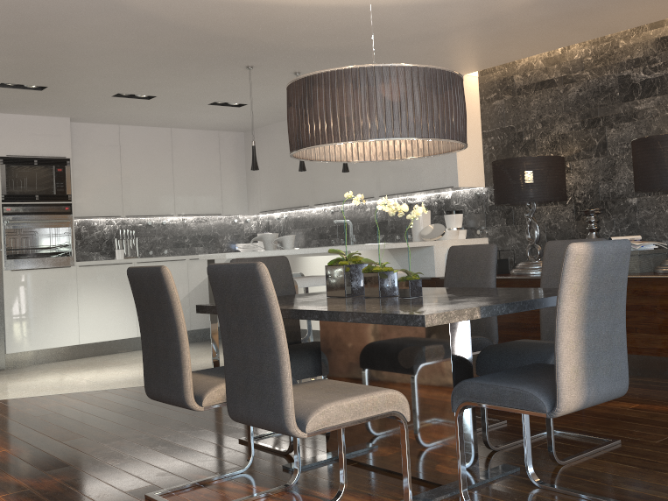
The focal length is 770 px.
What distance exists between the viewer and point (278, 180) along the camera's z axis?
9.16m

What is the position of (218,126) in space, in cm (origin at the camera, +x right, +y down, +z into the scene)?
(-136, -147, 922)

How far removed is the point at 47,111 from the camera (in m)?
7.88

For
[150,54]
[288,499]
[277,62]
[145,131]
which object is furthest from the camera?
[145,131]

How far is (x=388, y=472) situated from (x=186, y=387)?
98cm

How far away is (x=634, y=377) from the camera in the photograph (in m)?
5.09

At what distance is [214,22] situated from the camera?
5.04m

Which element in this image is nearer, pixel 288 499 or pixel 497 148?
pixel 288 499

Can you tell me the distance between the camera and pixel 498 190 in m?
6.10

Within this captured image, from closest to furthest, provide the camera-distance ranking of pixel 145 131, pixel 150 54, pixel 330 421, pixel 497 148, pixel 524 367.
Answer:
pixel 330 421
pixel 524 367
pixel 150 54
pixel 497 148
pixel 145 131

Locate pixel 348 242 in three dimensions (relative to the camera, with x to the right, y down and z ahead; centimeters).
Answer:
(17, -10, 867)

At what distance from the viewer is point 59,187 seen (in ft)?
26.9

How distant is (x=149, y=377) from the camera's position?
3281mm

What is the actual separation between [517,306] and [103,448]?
2.58m

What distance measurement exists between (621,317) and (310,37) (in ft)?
11.6

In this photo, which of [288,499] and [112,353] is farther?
[112,353]

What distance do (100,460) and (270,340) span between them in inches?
77.9

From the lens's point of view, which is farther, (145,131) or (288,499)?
(145,131)

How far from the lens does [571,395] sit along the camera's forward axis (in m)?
2.47

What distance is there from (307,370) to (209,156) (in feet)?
19.8

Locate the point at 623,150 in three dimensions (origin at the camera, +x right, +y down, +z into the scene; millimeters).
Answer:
(2267, -782, 5822)

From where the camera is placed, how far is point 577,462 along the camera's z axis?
3.31 meters

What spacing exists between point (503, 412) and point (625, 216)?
7.58 ft
